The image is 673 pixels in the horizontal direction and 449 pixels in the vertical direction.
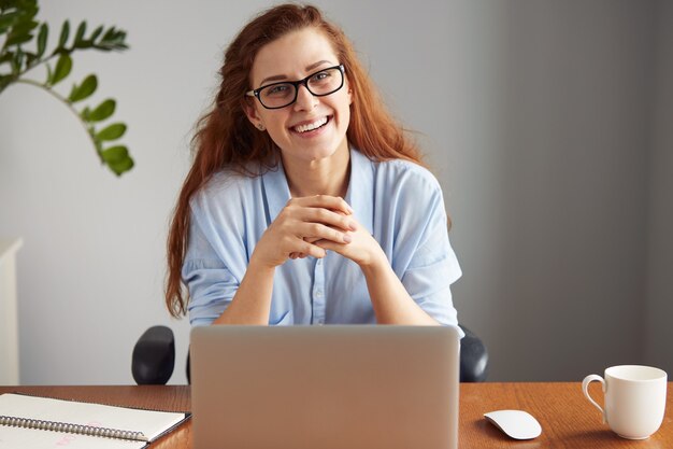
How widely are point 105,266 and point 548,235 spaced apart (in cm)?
149

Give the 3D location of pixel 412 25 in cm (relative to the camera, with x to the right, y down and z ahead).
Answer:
(24, -64, 289)

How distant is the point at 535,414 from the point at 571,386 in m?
0.15

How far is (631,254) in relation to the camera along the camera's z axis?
2.94m

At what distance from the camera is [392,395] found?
108cm

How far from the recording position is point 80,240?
3.02 m

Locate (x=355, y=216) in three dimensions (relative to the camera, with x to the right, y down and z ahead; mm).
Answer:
(42, -17, 1980)

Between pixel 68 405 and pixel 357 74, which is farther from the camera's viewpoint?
pixel 357 74

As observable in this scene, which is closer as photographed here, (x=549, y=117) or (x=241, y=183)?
(x=241, y=183)

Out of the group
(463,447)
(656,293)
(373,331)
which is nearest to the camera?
(373,331)

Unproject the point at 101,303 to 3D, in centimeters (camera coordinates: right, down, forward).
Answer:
(-81, 27, 306)

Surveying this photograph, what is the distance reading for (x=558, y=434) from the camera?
1321 mm

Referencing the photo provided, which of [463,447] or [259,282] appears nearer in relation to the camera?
[463,447]

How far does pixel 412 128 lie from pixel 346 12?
1.41 feet

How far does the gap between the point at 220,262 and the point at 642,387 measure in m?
0.96

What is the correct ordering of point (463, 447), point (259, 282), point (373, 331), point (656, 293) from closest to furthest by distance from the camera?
point (373, 331)
point (463, 447)
point (259, 282)
point (656, 293)

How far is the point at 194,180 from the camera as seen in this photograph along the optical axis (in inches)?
80.9

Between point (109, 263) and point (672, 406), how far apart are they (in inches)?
81.6

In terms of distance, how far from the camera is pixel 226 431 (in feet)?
3.59

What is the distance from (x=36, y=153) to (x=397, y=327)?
2197 millimetres

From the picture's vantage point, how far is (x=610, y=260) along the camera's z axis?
2.95 metres

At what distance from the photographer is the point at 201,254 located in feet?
6.42

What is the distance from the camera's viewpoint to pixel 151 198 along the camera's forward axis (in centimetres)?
301
